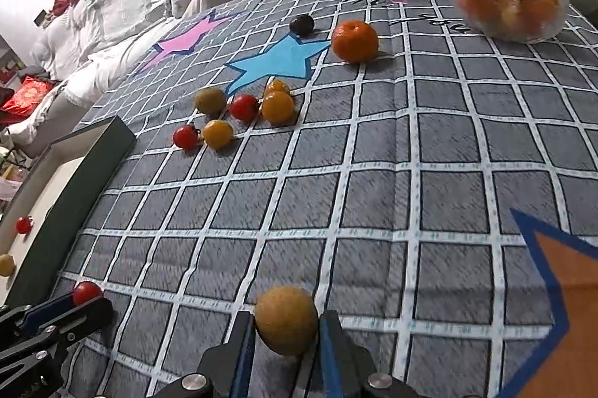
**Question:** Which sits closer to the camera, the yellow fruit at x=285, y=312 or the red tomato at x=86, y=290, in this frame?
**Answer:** yellow fruit

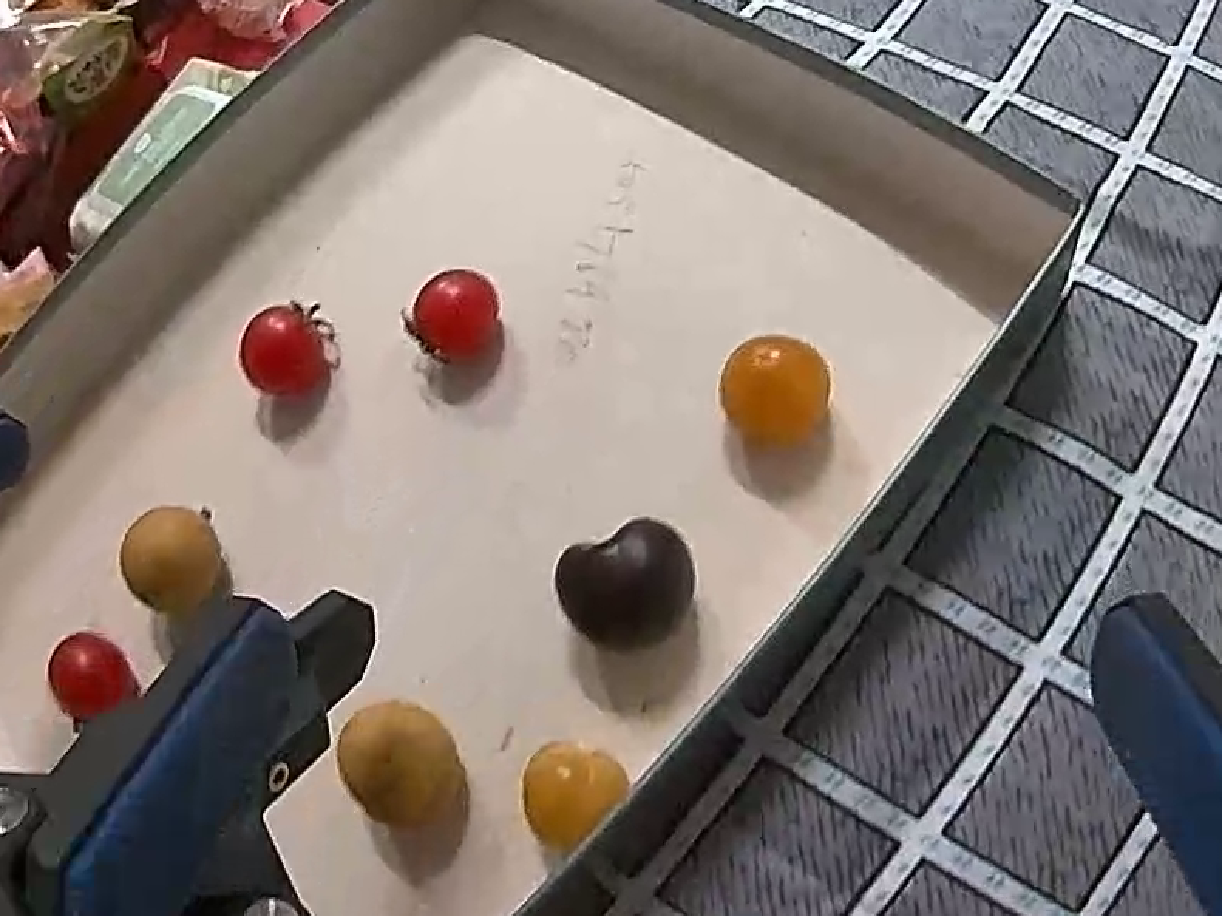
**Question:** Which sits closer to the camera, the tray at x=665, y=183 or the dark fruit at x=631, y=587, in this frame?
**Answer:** dark fruit

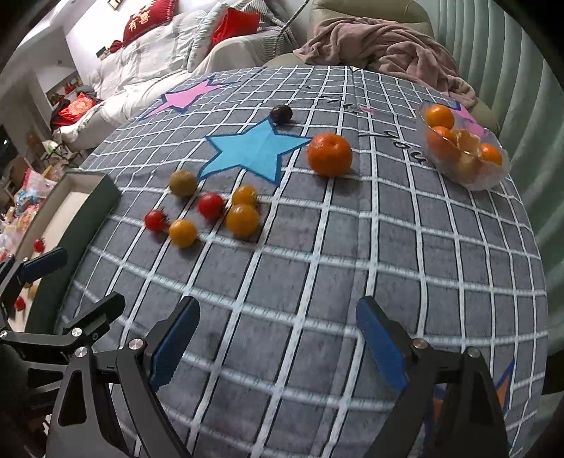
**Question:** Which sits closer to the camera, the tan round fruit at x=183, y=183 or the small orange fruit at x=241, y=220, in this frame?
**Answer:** small orange fruit

